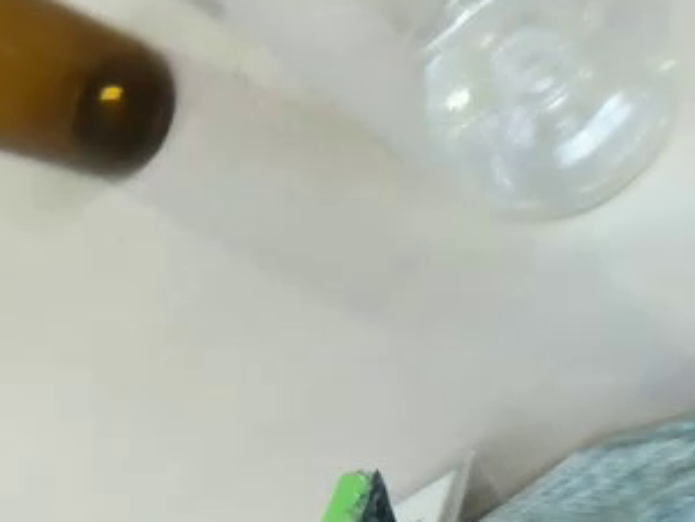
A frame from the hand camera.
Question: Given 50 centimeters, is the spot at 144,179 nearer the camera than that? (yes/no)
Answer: yes

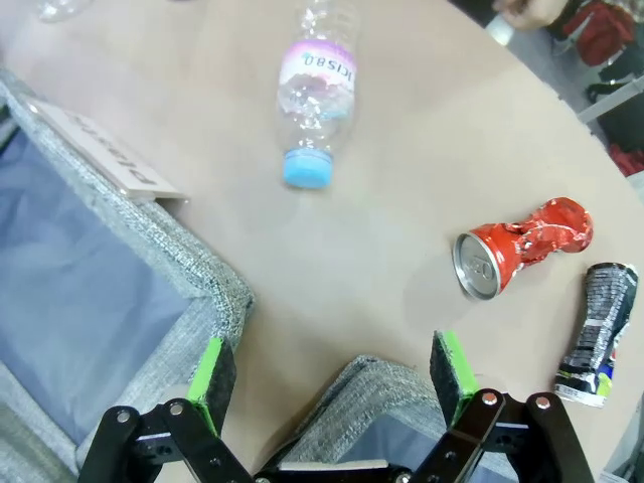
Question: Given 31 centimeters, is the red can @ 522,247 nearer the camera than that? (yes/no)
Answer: yes

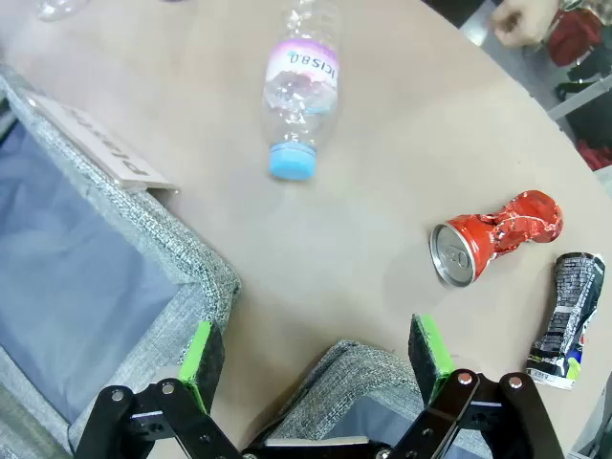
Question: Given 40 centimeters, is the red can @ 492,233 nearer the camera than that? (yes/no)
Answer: yes

